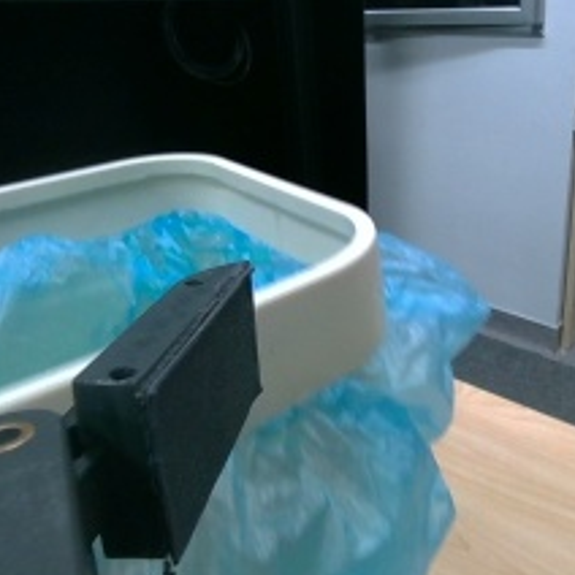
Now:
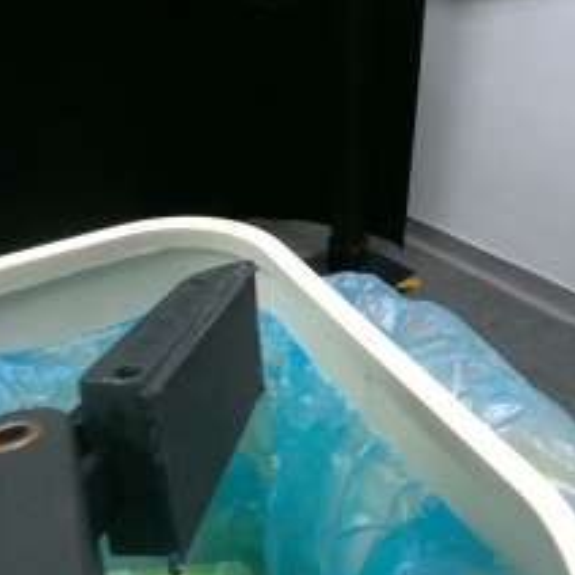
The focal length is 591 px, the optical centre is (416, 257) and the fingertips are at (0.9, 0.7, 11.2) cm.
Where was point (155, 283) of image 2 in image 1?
[144, 202]
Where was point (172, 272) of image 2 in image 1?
[160, 198]
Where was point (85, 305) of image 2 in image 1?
[98, 216]
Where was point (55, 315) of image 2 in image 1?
[77, 221]
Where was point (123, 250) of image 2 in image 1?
[118, 176]
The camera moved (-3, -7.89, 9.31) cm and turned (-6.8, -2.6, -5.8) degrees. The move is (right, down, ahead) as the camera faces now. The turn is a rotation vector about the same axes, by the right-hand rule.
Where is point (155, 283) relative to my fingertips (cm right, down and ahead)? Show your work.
Same point in image 1: (144, 202)
Lens distortion: small
With the camera's turn undone = (144, 202) rotated by (6.8, 2.6, 5.8) degrees = (181, 106)
Disparity in y = 106 - 283 = -177 px
Pixels from centre = 106 - 257 = -151 px
Depth = (focal length * move down - pixels from centre * move ahead) / disparity = (591 * (-7.89) - (-151) * 9.31) / (-177) = (-4662.99 - (-1405.81)) / (-177) = -3257.18 / (-177) = 18.4 cm
Right of the camera = (x - centre x) * depth / focal length = (155 - 416) * 18.4 / 591 = -8.1 cm
Down from the camera = (y - centre y) * depth / focal length = (283 - 257) * 18.4 / 591 = 0.8 cm
From the fingertips = (right, down, depth) - fingertips = (-8.1, 0.8, 18.4) - (0.9, 0.7, 11.2) = (-9.0, 0.1, 7.2) cm
If I closed now, would that point be between the fingertips? no
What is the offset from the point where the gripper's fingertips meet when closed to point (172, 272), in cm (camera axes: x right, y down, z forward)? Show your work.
Same point in image 1: (160, 198)
Lens distortion: small
With the camera's turn undone = (160, 198) rotated by (6.8, 2.6, 5.8) degrees = (197, 103)
Disparity in y = 103 - 272 = -169 px
Pixels from centre = 103 - 257 = -154 px
Depth = (focal length * move down - pixels from centre * move ahead) / disparity = (591 * (-7.89) - (-154) * 9.31) / (-169) = (-4662.99 - (-1433.74)) / (-169) = -3229.25 / (-169) = 19.1 cm
Right of the camera = (x - centre x) * depth / focal length = (172 - 416) * 19.1 / 591 = -7.9 cm
Down from the camera = (y - centre y) * depth / focal length = (272 - 257) * 19.1 / 591 = 0.5 cm
From the fingertips = (right, down, depth) - fingertips = (-7.9, 0.5, 19.1) - (0.9, 0.7, 11.2) = (-8.8, -0.2, 7.9) cm
If I closed now, would that point be between the fingertips? no
